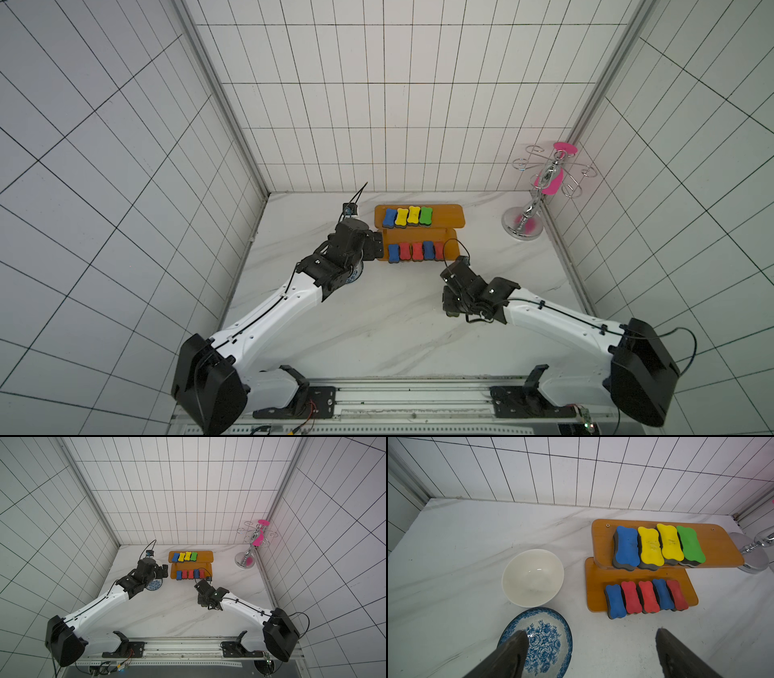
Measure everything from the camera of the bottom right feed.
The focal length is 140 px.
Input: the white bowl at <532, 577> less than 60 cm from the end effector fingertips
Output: yes
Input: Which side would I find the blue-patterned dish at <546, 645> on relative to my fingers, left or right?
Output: left
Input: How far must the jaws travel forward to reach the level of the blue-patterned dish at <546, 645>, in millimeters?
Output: 99 mm
